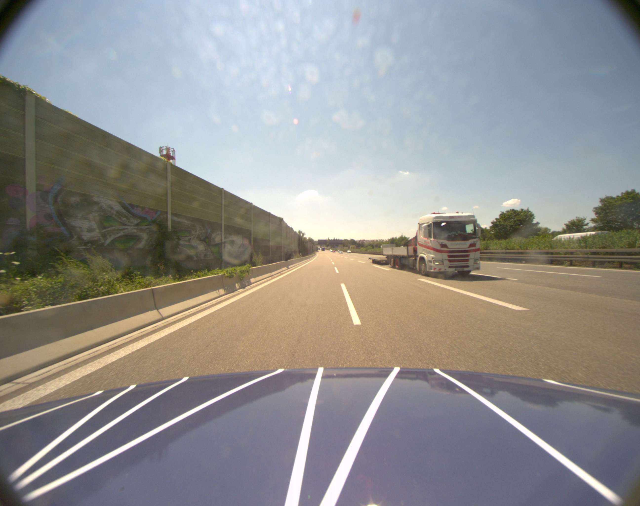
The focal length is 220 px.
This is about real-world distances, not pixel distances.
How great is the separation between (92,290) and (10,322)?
109 cm

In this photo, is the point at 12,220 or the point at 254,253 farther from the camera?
the point at 254,253

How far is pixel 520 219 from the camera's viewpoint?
4669 cm

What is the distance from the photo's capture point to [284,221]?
2684 cm

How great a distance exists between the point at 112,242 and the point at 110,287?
264 centimetres

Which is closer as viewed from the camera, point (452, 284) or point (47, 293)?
point (47, 293)

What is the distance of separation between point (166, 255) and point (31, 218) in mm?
3855

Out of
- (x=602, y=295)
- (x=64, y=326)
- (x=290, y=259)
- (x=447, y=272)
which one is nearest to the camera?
(x=64, y=326)

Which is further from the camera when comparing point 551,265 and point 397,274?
point 551,265

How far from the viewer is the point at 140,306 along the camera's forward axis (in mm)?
5127

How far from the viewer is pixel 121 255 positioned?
7.23 m

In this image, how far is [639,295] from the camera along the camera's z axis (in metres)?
6.94

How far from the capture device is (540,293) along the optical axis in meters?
7.76

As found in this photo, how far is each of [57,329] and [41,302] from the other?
1.50 meters

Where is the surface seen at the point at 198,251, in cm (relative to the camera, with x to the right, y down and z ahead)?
(-601, -20, 1100)

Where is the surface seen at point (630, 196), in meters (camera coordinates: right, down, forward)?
(38.84, -7.39, 28.22)

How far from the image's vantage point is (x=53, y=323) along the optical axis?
356 centimetres

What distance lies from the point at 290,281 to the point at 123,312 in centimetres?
876

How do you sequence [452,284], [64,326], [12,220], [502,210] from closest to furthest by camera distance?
1. [64,326]
2. [12,220]
3. [452,284]
4. [502,210]

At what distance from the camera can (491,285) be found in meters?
9.56

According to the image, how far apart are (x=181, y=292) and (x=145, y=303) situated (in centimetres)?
129

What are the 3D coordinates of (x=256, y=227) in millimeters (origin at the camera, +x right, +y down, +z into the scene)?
(-5145, -2229, 17761)

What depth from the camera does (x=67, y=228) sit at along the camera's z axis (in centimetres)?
588
